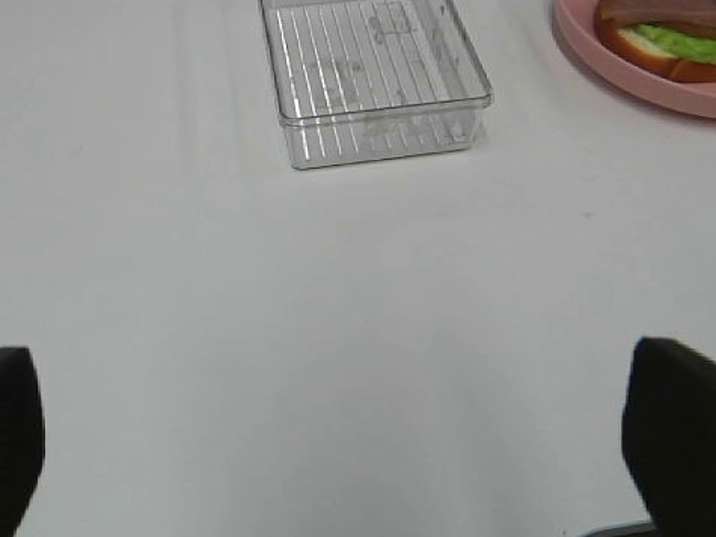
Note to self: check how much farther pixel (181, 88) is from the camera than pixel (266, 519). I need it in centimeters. Approx. 16.5 centimeters.
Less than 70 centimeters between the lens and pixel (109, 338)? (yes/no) Yes.
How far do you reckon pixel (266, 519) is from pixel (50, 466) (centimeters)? Approx. 10.6 centimeters.
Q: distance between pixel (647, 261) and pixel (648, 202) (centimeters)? Approx. 4.7 centimeters.
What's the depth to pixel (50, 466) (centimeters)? Approx. 35.9 centimeters.
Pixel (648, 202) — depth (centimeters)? Approx. 46.8 centimeters.
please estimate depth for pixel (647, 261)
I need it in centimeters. Approx. 44.2 centimeters.
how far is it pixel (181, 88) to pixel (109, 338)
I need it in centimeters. Approx. 20.1 centimeters.
